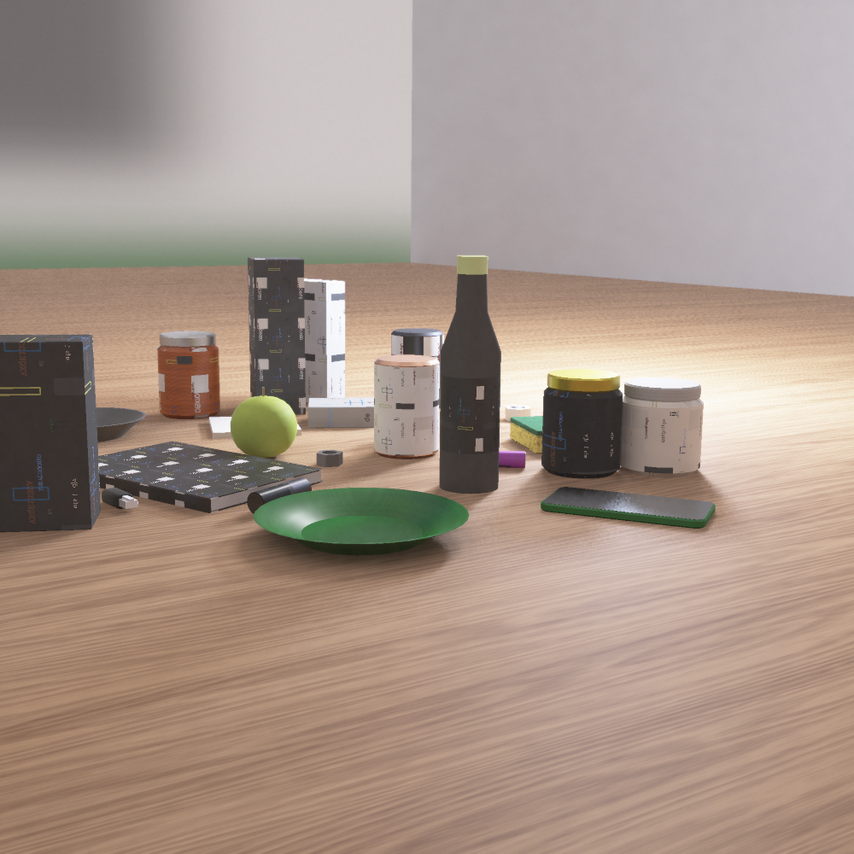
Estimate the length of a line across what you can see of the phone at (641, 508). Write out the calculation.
True size ≈ 15.3 cm
Opposite edges: (545, 498), (712, 516)
Size in pixels = √((712 - 545)² + (516 - 498)²) = 168 px
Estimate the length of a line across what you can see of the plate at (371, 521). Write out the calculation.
True size ≈ 17.5 cm
Opposite edges: (254, 521), (465, 521)
Size in pixels = 465 - 254 = 211 px
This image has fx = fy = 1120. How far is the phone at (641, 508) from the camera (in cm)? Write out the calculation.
Depth = focal length · true size / size in pixels = 1120 · 15.3 / 168 = 102.0 cm
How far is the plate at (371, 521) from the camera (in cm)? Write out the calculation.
Depth = focal length · true size / size in pixels = 1120 · 17.5 / 211 = 92.9 cm
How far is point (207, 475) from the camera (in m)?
1.110
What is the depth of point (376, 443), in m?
1.270
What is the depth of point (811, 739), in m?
0.588
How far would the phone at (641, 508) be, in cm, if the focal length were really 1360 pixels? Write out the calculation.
Depth = focal length · true size / size in pixels = 1360 · 15.3 / 168 = 123.9 cm
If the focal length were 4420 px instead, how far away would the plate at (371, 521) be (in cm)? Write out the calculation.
Depth = focal length · true size / size in pixels = 4420 · 17.5 / 211 = 366.6 cm
